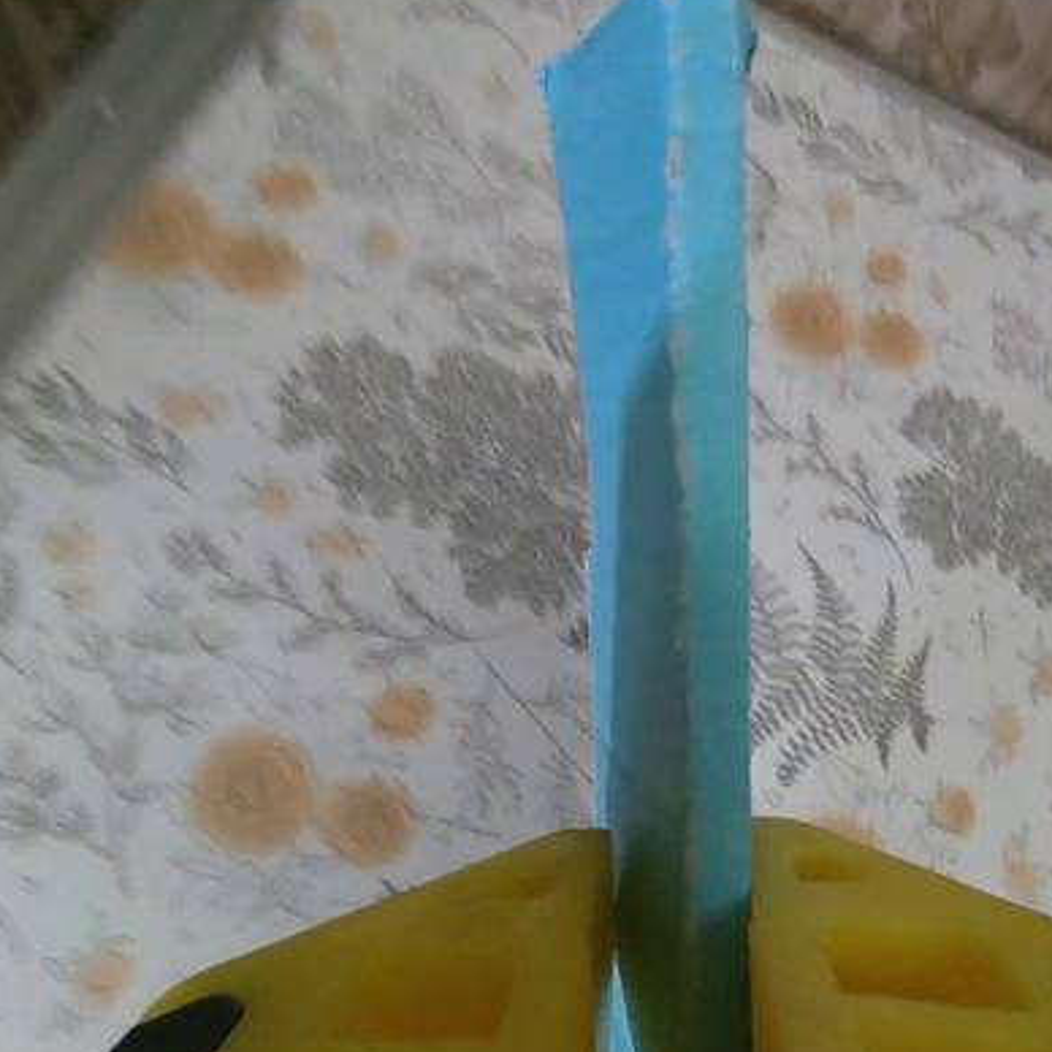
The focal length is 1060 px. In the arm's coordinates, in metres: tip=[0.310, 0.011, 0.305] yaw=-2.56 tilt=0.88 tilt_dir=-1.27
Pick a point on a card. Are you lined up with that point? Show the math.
Card: at (671, 456)
Where the gripper would land, going straight down: (672, 870)
Offset right in the picture ≈ -0.010 m
Offset up in the picture ≈ 0.026 m
Picture right, in the arm's axes = (cos(yaw), sin(yaw)) = (cos(-2.56), sin(-2.56)) = (-0.836, -0.549)
Picture up, in the arm's axes = (-sin(yaw), cos(yaw)) = (0.549, -0.836)
Move = offset right × picture right + offset up × picture up = -0.010 × (-0.836, -0.549) + 0.026 × (0.549, -0.836) = (0.023, -0.016) m
Goal = tip + move = (0.310, 0.011) + (0.023, -0.016) = (0.333, -0.005) m
Length of the move = √(0.023² + (-0.016)²) = 0.028 m
Lined up (within 0.02 m)? 0.028 ≥ 0.02, so no
